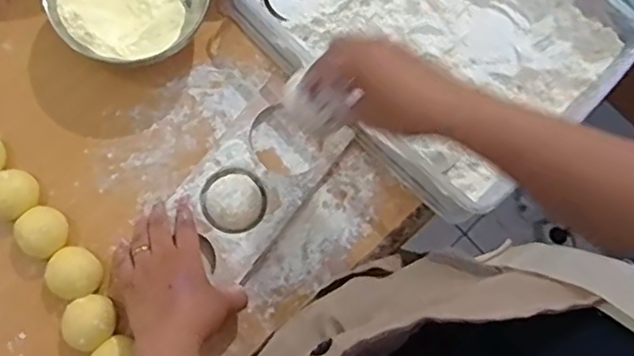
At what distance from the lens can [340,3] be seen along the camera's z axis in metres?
0.655

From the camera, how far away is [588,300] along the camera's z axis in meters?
0.253

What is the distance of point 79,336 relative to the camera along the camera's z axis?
1.733ft

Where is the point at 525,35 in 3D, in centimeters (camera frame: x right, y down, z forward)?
(22.2, -16.0, 69.6)

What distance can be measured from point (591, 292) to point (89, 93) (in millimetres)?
523

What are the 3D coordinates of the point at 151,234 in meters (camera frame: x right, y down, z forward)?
(-0.158, 0.053, 0.548)

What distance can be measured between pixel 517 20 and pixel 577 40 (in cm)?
6.4

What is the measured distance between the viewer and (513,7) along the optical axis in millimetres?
704

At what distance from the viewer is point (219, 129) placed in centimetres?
63.4

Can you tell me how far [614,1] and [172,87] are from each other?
46.8cm

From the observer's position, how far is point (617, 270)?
0.256 m

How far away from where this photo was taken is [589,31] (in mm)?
696

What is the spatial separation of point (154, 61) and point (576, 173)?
1.311 feet

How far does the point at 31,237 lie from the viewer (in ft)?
1.783

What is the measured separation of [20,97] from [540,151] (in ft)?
1.636

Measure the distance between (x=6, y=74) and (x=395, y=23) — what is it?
43.5 centimetres

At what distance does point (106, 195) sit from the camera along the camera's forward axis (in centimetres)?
59.7

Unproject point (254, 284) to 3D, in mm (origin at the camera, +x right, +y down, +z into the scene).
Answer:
(-65, 105, 600)
